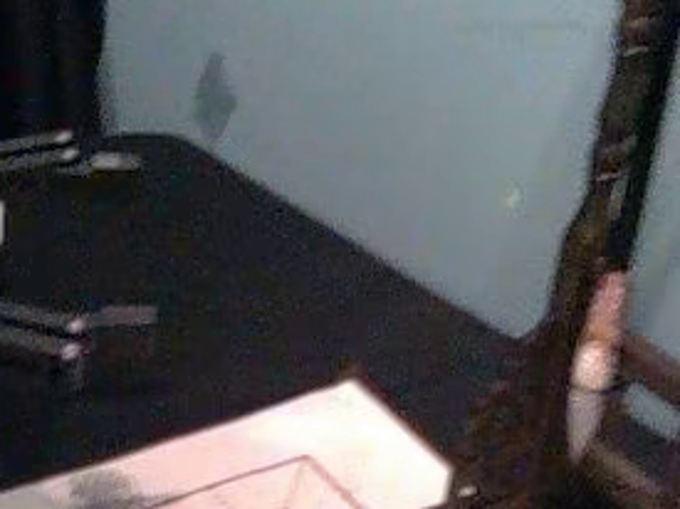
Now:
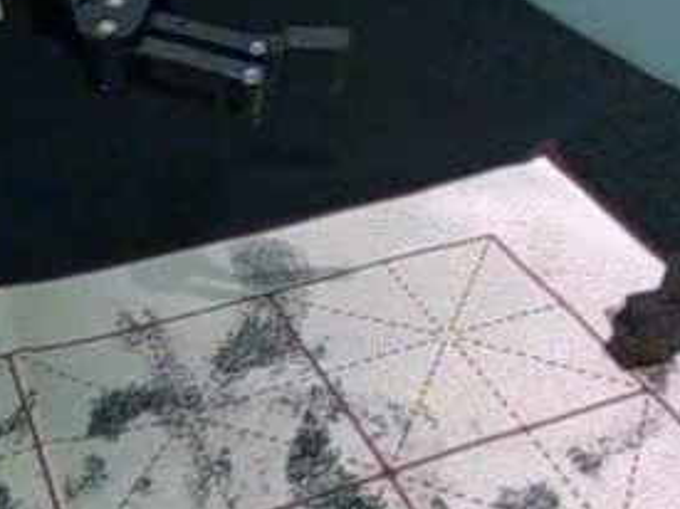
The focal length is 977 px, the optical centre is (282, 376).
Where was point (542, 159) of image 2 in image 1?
[349, 383]
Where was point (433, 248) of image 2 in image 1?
[254, 471]
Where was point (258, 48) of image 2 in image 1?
[76, 326]
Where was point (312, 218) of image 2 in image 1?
[144, 448]
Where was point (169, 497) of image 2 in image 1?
out of view
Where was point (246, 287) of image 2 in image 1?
out of view
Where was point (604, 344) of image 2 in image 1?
out of view
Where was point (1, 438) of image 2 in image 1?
out of view
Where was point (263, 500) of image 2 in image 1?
out of view
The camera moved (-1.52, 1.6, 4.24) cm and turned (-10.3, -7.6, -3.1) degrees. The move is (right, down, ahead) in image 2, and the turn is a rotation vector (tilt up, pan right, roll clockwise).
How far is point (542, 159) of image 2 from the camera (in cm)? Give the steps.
Match in image 1: (349, 383)
Lens distortion: small
Corrected for the turn = (349, 383) rotated by (10.3, 7.6, 3.1) degrees = (488, 211)
Parallax in x = 488 - 542 = -54 px
Pixels from centre = 488 - 282 = 206 px
Depth = (focal length · move right - pixels from centre · move ahead) / parallax = (977 · (-1.52) - 206 · 4.24) / (-54) = (-1485.04 - 873.44) / (-54) = -2358.48 / (-54) = 43.7 cm
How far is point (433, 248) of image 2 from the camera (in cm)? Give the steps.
Match in image 1: (254, 471)
Lens distortion: small
Corrected for the turn = (254, 471) rotated by (10.3, 7.6, 3.1) degrees = (384, 297)
Parallax in x = 384 - 433 = -49 px
Pixels from centre = 384 - 282 = 102 px
Depth = (focal length · move right - pixels from centre · move ahead) / parallax = (977 · (-1.52) - 102 · 4.24) / (-49) = (-1485.04 - 432.48) / (-49) = -1917.52 / (-49) = 39.1 cm
